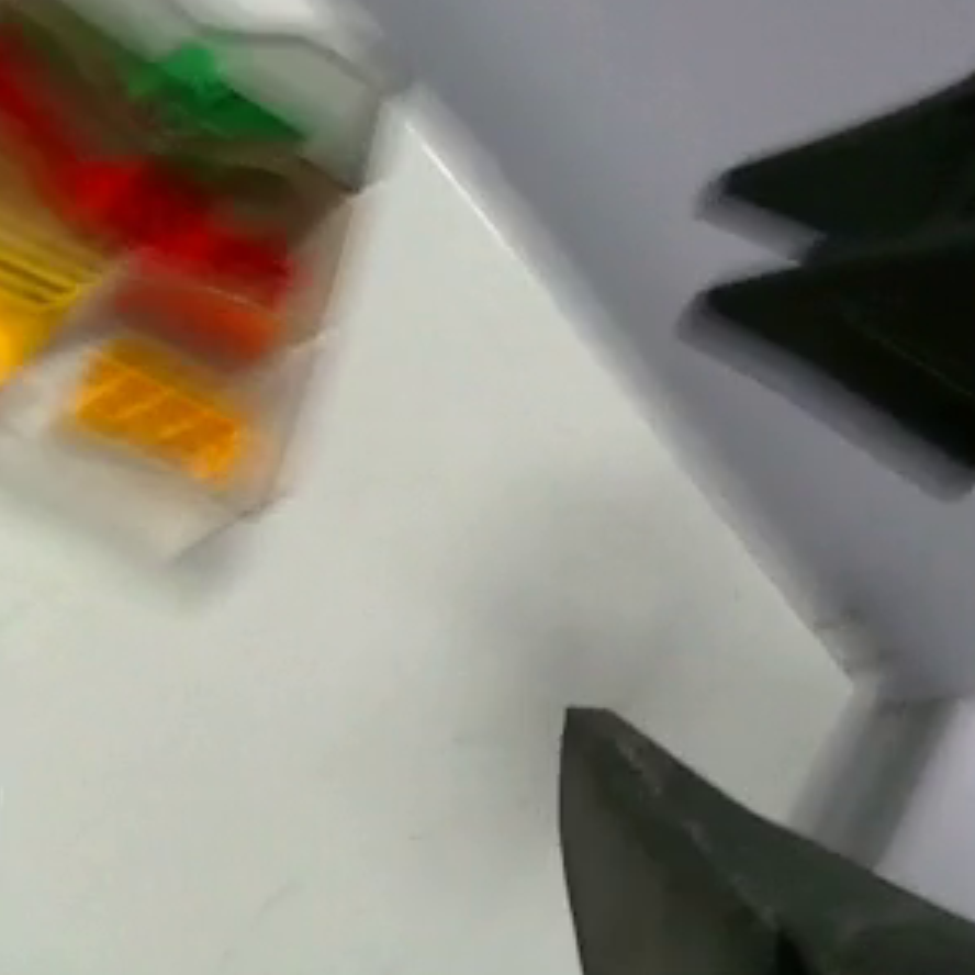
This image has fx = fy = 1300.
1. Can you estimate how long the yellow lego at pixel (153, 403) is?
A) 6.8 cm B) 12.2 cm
A
